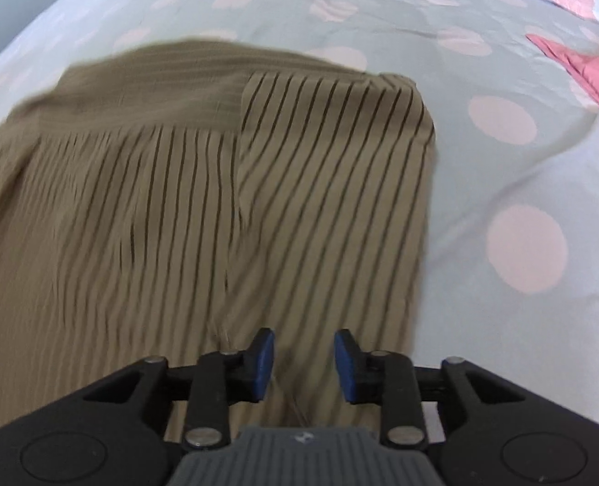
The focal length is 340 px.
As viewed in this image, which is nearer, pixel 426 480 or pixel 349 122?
pixel 426 480

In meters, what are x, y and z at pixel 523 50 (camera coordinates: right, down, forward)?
(0.287, -0.254, 0.325)

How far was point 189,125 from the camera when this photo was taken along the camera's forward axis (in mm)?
258

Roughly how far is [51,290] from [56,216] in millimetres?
71

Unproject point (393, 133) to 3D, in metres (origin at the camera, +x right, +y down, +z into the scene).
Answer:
(0.067, -0.079, 0.234)

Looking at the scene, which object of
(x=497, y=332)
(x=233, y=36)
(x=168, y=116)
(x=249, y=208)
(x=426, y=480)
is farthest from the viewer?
(x=233, y=36)

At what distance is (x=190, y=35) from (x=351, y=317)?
1.435 ft

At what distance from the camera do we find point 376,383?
0.287ft

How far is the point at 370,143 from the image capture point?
23.2 centimetres

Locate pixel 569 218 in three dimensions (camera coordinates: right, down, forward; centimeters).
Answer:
(21.0, -2.2, 20.8)

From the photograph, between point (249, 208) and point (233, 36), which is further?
point (233, 36)

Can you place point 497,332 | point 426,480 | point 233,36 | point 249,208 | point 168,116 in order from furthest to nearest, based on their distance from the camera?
point 233,36, point 168,116, point 249,208, point 497,332, point 426,480

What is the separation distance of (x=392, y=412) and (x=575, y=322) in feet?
0.652

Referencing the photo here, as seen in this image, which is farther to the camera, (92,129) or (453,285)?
(92,129)

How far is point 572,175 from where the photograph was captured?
226 mm

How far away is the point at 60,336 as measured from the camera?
0.641ft

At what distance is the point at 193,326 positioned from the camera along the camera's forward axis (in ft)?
0.628

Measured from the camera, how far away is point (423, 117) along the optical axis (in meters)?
0.236

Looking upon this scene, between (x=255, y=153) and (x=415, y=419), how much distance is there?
210mm

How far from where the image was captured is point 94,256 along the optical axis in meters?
0.222

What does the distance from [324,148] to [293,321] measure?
0.397 feet

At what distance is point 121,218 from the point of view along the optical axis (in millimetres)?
237

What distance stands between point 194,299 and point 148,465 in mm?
159
